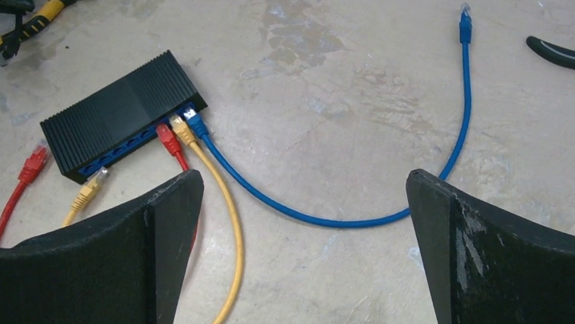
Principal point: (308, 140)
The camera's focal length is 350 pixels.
Assuming camera axes x right, y down, z forward, what's the position vector of the yellow plug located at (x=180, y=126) with respect to the gripper fingertips, in centimeters? Answer: (-11.9, -3.9, 17.9)
